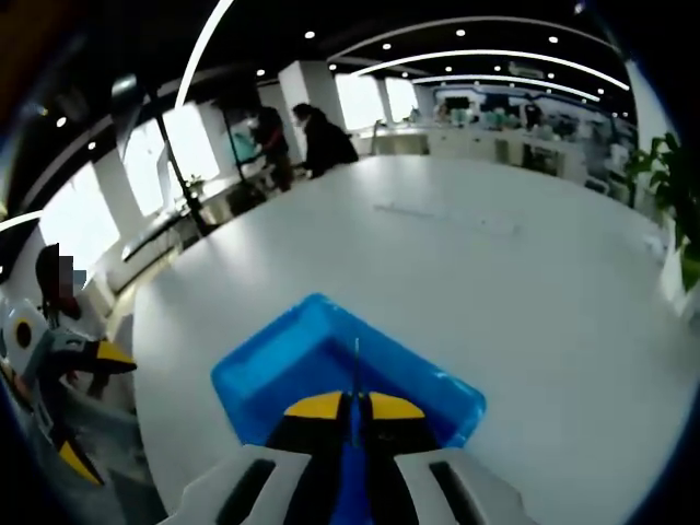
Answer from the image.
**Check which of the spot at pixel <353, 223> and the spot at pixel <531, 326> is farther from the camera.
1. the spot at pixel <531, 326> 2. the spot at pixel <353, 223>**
2

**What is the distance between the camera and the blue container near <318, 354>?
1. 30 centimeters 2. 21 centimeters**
2

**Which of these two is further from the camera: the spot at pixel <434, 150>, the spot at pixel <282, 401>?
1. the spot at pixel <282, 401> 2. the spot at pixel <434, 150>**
2

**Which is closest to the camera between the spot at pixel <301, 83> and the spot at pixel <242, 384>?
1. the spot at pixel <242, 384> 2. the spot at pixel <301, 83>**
1

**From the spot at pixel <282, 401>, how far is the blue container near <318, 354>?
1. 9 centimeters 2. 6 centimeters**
2

